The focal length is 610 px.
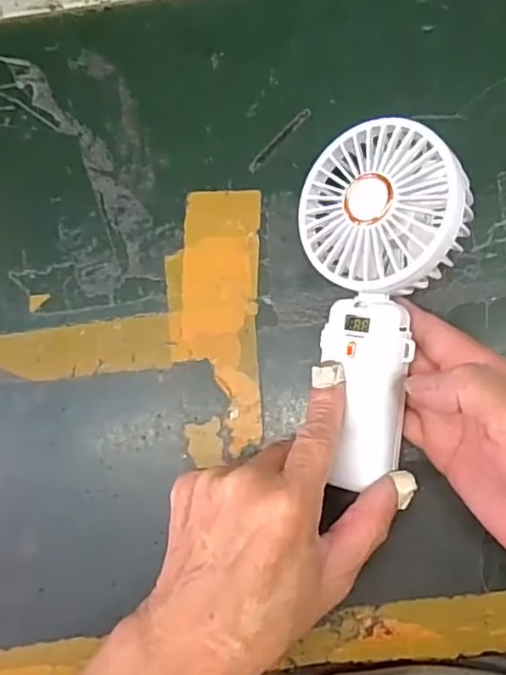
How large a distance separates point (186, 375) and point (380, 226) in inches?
5.71

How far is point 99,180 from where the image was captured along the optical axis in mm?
382

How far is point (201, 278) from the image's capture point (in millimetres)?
364

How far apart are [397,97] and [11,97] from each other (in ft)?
0.783

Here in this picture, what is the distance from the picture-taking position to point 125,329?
1.213ft

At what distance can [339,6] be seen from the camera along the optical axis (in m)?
0.357

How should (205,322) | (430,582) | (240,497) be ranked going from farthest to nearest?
1. (205,322)
2. (430,582)
3. (240,497)

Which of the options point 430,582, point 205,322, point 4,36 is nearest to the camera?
point 430,582

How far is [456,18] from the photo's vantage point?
0.346m

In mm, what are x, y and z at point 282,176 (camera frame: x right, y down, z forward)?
(19, -97, 361)

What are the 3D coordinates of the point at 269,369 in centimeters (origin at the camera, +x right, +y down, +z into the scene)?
(1.1, 1.8, 35.3)

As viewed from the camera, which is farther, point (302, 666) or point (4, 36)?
point (4, 36)

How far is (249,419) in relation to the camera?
0.352 m

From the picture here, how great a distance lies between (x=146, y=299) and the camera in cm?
36.9

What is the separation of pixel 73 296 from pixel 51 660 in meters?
0.202

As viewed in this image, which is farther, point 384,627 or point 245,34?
point 245,34

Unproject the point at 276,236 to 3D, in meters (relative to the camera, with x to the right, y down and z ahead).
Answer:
(0.015, -0.060, 0.358)

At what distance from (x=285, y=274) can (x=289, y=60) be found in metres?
0.133

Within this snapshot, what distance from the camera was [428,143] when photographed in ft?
0.926

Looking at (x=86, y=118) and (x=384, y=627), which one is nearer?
(x=384, y=627)

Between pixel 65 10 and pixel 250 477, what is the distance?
316 mm

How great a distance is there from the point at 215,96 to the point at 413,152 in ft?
0.479

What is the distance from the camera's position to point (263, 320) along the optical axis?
0.355 meters
